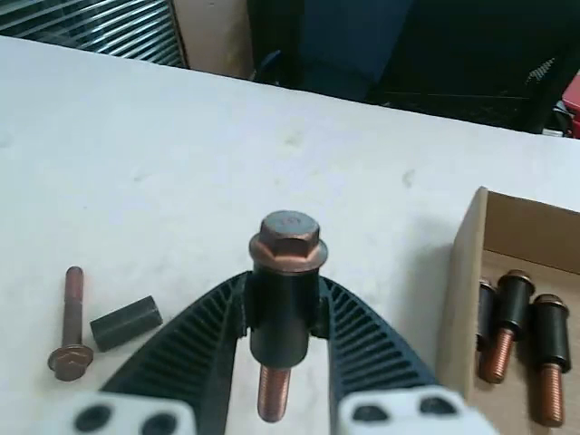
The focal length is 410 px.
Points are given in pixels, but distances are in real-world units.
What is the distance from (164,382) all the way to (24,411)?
167 millimetres

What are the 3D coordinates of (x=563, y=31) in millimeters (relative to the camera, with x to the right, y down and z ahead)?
(319, -226, 492)

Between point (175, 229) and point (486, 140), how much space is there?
0.293m

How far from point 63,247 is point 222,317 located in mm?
222

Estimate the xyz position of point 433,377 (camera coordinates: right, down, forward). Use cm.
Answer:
(2.8, 3.3, 8.6)

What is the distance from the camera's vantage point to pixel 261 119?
41.1 centimetres

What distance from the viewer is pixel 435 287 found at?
25.9 cm

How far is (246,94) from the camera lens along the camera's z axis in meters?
0.451

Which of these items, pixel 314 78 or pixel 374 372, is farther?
pixel 314 78

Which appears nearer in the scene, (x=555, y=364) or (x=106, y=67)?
(x=555, y=364)

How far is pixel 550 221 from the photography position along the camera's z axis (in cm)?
25.1

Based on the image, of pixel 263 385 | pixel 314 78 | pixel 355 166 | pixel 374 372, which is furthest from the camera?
pixel 314 78

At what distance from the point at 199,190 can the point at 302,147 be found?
0.105 m

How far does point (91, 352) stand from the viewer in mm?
214

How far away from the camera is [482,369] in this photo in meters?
0.215

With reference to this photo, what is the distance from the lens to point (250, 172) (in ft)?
1.127

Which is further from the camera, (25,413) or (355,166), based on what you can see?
(355,166)

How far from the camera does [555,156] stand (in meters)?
0.371

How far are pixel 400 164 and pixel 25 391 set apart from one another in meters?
0.303

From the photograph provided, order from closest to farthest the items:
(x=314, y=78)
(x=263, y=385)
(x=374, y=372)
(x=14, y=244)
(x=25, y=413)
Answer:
(x=374, y=372)
(x=263, y=385)
(x=25, y=413)
(x=14, y=244)
(x=314, y=78)

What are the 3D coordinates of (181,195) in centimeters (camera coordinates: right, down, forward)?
(-9.2, -1.8, 32.0)

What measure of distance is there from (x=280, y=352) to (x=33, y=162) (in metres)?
0.329

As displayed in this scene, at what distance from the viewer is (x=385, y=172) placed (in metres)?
0.347
